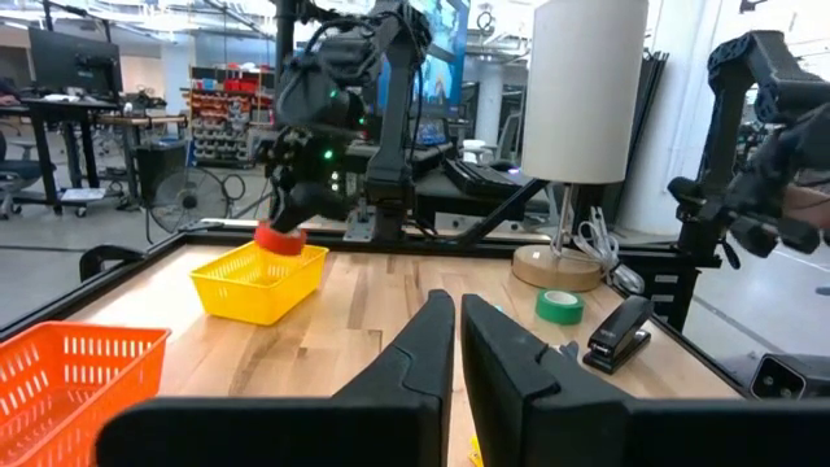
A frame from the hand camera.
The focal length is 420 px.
Coming at the black stapler from the side opposite the gripper: is that from the left or right in the image?
Answer: Right
To measure how far the black stapler is from the gripper, holding the tape's zero end at the black stapler, which way would the tape run as seen from the camera, right or left?
Answer: Left
Does a rightward nudge carry the yellow basket located at <237, 289> away from the centre or toward the centre of the image?
Answer: Toward the centre
